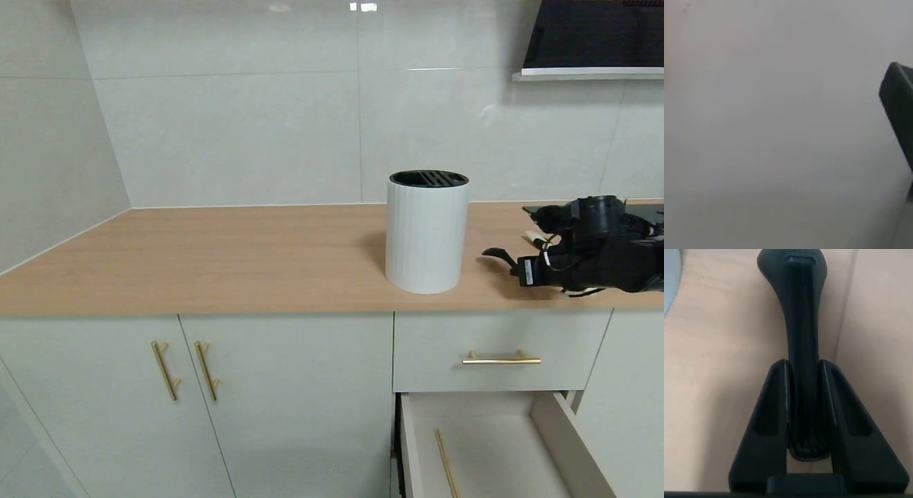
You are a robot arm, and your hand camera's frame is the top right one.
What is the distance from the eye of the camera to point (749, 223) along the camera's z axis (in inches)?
31.05

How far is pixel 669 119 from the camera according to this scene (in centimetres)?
63.2

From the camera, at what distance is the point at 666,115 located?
0.627 meters

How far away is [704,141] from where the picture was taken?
0.667 meters

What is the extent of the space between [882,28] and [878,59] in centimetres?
4.1

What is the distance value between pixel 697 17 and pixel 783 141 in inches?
8.71

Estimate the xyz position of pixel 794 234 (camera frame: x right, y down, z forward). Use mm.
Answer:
(4, 171, 827)

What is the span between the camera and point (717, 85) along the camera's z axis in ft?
2.020

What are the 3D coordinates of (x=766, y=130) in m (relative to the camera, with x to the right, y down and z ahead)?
(-0.032, 0.008, 0.678)

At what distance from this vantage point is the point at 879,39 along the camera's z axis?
2.061 ft

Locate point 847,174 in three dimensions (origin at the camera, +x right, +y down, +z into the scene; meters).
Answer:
(0.076, 0.069, 0.762)

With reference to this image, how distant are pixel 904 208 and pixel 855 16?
353 millimetres

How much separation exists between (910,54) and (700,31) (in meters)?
0.255

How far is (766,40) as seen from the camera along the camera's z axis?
0.593 m

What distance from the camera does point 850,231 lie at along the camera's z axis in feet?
2.775

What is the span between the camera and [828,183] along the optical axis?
30.18 inches
